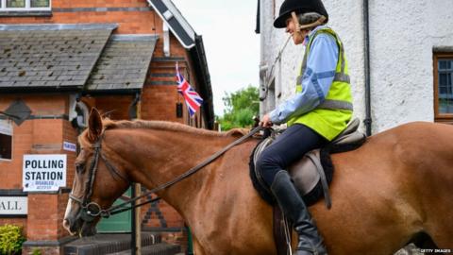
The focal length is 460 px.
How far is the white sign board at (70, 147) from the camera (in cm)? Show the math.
Edge pixels: (62, 146), (76, 146)
Actual size ≈ 27.7 cm
Apparent size = 76 - 62 = 14 px
Distance = focal length * actual size / apparent size = 460 * 27.7 / 14 = 910.1 cm
